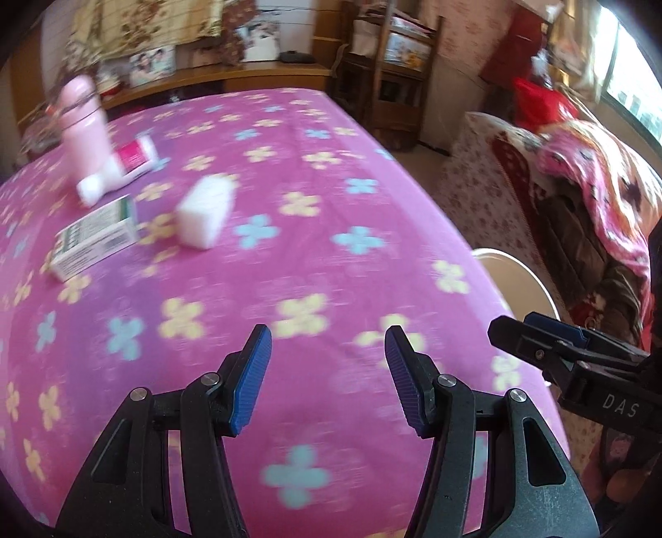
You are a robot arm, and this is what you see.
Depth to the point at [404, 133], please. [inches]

It's about 48.8 inches away.

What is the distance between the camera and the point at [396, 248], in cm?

Looks like 23.4 centimetres.

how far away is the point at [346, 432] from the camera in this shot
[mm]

It's roughly 135 millimetres from the lens.

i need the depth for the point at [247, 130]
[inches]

Roughly 13.7 inches.

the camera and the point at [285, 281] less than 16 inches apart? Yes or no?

Yes

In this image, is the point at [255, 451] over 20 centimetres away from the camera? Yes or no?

No

